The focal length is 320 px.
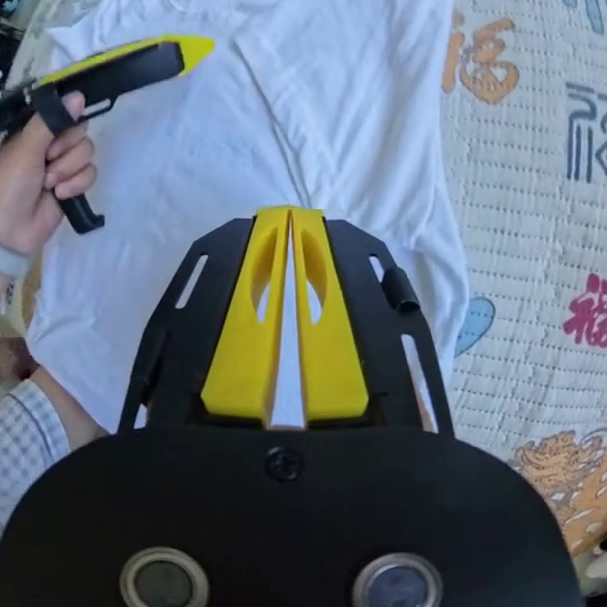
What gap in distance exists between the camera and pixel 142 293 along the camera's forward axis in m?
0.30

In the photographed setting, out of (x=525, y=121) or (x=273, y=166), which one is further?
(x=273, y=166)

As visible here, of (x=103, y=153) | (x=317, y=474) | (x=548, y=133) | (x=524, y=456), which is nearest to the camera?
(x=317, y=474)

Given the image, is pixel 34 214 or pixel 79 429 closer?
pixel 34 214

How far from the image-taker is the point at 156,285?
0.29 meters

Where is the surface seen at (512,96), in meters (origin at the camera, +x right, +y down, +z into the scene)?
(0.140, -0.122, 0.153)

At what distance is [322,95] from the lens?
0.20 metres

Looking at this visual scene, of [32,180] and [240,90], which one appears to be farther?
[240,90]

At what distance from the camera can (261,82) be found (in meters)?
0.21

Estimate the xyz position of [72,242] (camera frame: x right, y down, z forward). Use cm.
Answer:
(-30.3, -6.3, 35.3)

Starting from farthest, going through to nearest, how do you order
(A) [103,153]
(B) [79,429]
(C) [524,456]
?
(B) [79,429] > (A) [103,153] > (C) [524,456]

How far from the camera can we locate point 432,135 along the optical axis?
0.590 ft

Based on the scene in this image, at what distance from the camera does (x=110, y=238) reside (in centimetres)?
31.5

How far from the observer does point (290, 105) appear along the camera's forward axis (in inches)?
8.06

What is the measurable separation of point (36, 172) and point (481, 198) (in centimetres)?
29.5

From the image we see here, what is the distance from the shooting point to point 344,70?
185 millimetres

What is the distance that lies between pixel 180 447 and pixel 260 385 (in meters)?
0.02

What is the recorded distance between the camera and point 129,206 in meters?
0.29

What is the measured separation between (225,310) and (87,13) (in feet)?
1.85

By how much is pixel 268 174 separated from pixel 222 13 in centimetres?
17.2

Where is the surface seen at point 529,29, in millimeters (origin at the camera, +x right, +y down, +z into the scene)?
(161, -169, 132)

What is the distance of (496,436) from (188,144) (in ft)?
1.12

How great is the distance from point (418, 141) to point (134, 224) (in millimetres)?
272
